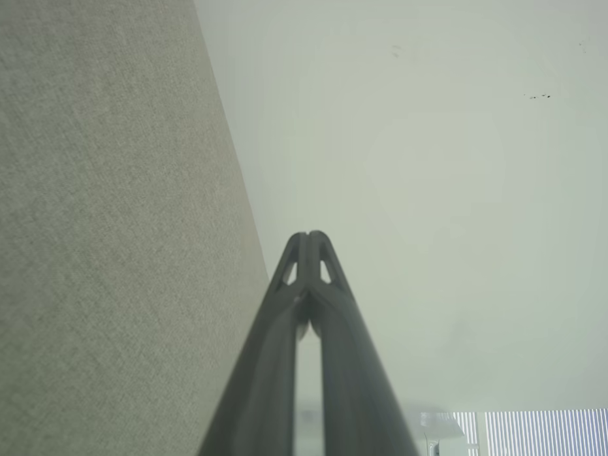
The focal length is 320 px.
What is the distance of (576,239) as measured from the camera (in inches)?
29.01

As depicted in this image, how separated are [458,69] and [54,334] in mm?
641

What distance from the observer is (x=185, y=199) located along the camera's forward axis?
0.923ft

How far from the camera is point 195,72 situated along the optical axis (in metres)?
0.323

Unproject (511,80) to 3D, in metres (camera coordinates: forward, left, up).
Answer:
(0.543, -0.376, 0.268)

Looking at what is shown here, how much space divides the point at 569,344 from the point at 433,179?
25.52 inches

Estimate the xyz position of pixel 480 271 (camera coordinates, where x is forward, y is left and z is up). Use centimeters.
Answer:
(80.9, -46.0, -11.2)

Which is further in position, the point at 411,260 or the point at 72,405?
the point at 411,260

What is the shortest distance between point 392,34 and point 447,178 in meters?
0.307

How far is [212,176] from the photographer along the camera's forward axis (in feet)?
1.120

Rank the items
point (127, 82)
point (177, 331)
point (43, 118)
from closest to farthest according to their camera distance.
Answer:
point (43, 118), point (127, 82), point (177, 331)

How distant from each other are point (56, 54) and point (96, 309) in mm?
137

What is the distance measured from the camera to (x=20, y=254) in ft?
0.477

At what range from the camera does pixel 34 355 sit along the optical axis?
14.9cm

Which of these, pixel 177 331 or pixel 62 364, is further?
pixel 177 331

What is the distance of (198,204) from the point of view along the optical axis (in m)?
0.305

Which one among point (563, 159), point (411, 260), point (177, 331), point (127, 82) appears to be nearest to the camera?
point (127, 82)

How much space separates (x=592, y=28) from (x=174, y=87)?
2.190 feet

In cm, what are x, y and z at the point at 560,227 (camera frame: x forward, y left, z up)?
(71.9, -61.1, 0.0)

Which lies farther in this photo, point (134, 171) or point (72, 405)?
point (134, 171)

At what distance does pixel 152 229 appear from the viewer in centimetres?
23.6

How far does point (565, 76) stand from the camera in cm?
52.9

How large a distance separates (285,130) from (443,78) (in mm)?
306
